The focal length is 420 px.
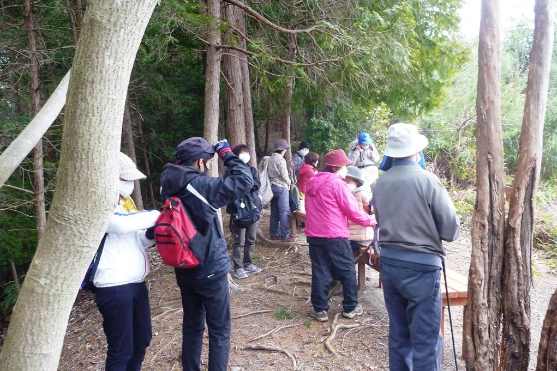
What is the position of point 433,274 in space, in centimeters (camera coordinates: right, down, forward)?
(110, 63, 294)

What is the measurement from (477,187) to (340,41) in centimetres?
332

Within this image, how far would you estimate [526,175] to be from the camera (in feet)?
11.4

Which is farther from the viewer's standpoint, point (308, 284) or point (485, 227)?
point (308, 284)

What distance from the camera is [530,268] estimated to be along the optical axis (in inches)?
147

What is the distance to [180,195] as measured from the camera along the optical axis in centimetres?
310

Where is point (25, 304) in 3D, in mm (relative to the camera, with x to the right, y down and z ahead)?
(-1053, 497, 1734)

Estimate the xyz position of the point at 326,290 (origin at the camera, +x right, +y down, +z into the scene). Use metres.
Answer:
(0.55, 1.20, 4.79)

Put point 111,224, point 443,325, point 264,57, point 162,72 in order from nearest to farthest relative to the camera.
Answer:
point 111,224 → point 443,325 → point 264,57 → point 162,72

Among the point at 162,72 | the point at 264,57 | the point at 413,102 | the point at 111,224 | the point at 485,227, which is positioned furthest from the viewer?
the point at 162,72

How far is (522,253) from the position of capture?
3570 millimetres

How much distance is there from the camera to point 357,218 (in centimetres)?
464

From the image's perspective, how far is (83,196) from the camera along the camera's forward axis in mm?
1725

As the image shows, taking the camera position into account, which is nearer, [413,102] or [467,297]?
[467,297]

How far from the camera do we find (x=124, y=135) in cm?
1135

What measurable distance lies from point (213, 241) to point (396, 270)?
4.52 ft

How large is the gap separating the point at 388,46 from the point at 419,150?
3.72m

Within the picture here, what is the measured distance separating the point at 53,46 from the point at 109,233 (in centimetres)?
804

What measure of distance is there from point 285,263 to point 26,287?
5.64 meters

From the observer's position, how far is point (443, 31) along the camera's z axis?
9195mm

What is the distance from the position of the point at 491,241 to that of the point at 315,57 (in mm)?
5966

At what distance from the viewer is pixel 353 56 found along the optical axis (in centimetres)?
628
